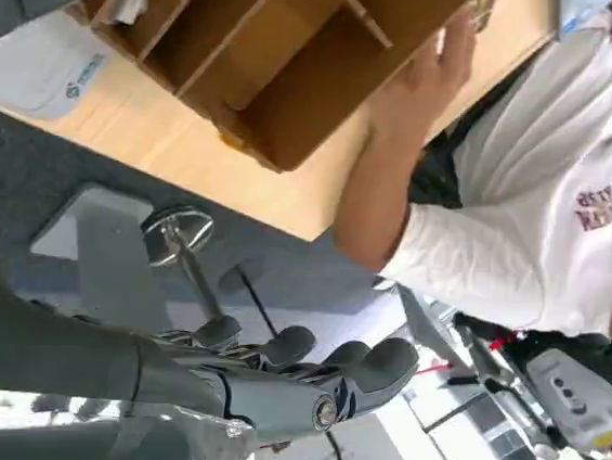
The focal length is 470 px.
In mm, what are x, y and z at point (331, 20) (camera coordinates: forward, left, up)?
(309, -16, 136)

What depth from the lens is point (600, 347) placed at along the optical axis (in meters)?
1.65

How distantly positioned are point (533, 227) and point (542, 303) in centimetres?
11.7

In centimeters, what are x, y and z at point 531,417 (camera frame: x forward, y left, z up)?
(188.2, -89.0, -74.3)

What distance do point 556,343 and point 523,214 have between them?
1.20 meters

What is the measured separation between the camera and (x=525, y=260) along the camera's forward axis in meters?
0.73

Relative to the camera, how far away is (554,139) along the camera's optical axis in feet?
2.58

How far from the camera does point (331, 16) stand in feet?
1.01

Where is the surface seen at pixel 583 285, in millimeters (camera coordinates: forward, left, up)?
(752, -431, -88)

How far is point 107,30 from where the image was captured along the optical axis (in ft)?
0.76

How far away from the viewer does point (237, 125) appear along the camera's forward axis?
301 mm

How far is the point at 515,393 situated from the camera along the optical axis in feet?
6.32

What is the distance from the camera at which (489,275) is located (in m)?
0.70

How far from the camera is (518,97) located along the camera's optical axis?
2.610 feet
